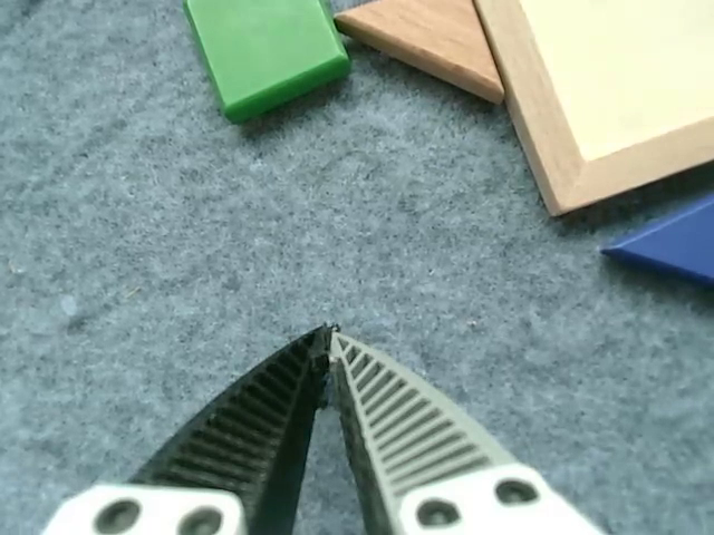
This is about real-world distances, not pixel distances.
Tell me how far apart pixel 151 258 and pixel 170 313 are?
1.7cm

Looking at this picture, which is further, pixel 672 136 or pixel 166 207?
pixel 166 207

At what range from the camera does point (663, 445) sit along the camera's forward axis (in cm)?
12.4

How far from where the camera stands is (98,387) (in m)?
0.140

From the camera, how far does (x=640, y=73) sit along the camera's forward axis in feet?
0.411

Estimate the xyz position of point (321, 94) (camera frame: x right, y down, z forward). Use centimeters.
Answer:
(-1.0, -4.8, 13.9)

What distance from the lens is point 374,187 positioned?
13.6cm

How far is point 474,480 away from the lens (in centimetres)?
7.7

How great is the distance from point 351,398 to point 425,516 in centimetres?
3.3

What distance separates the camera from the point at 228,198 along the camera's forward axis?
0.458 feet

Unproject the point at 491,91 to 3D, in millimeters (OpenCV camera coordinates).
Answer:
(34, -44, 126)

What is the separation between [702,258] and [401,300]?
7.1 centimetres

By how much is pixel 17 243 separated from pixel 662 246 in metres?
0.171

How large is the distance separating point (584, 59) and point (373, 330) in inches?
3.43

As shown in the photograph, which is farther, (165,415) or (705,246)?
(165,415)

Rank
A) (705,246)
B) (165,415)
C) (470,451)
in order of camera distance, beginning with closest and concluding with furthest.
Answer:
(470,451) → (705,246) → (165,415)

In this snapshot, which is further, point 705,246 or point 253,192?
point 253,192

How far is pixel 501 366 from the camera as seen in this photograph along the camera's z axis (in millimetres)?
129

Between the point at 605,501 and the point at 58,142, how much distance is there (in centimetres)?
17.6

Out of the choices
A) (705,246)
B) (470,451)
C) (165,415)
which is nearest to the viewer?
(470,451)

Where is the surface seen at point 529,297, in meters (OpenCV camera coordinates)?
(0.044, 0.008, 0.129)

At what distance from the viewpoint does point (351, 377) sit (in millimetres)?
108

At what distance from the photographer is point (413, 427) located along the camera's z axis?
0.302ft
